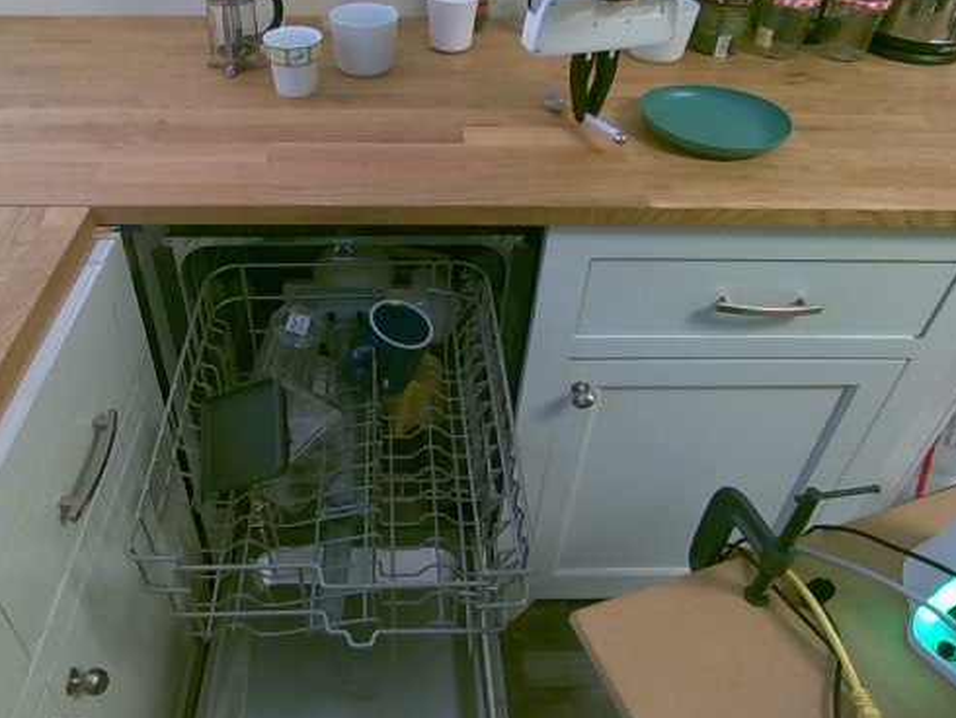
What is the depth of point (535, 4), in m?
0.88
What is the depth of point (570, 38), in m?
0.90
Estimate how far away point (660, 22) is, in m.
0.92
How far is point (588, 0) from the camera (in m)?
0.88
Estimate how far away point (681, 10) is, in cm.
91.7
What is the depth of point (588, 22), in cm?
89.7
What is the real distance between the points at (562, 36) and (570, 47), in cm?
2.0
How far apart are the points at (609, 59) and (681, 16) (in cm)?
9.5
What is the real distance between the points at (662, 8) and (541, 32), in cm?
15.8
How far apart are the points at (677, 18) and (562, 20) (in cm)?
15.2
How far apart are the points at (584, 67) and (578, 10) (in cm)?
7.6
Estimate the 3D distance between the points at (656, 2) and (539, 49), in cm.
15.3
